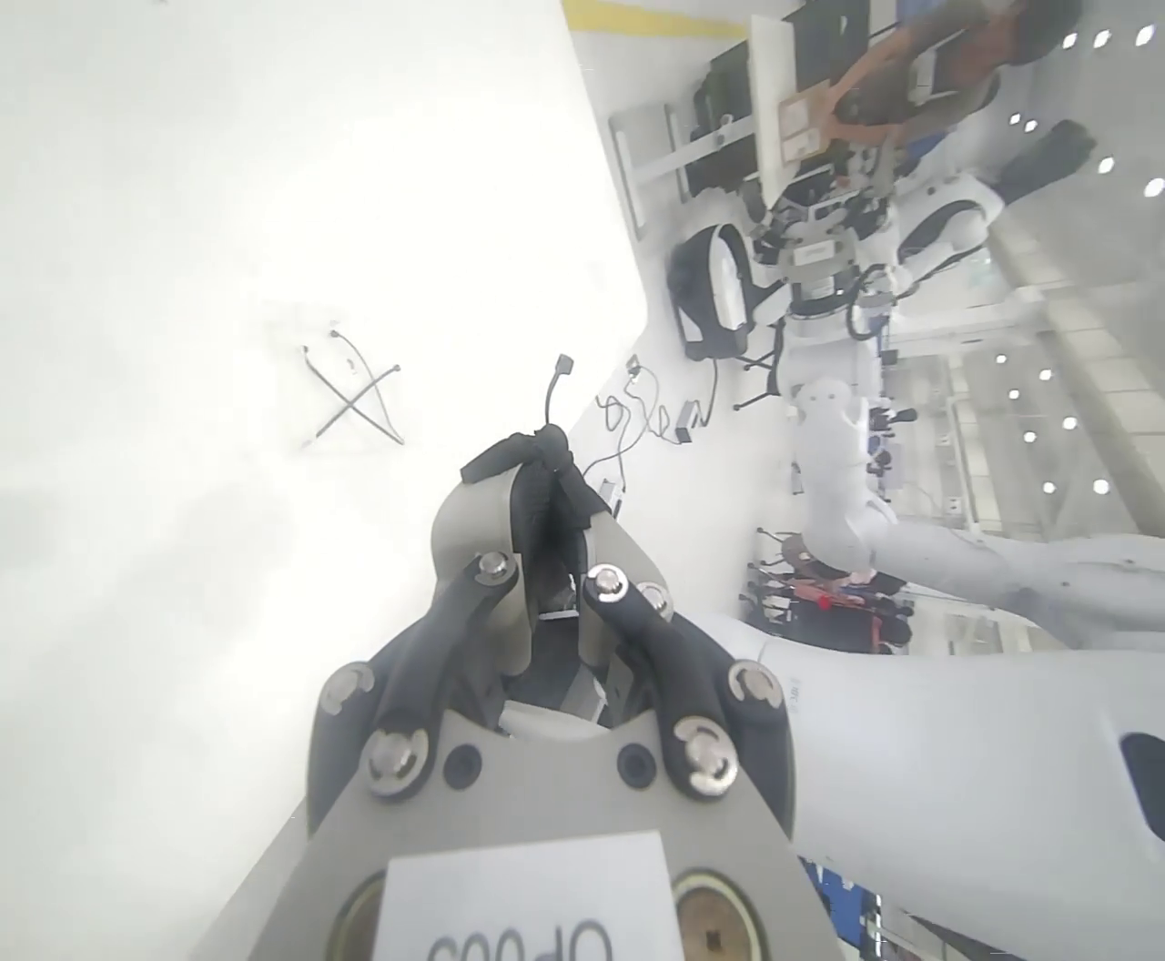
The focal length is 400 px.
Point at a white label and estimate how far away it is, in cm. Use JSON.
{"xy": [584, 899], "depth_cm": 4.7}
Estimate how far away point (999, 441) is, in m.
4.029
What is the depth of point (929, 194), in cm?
172.4
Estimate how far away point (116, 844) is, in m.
0.217
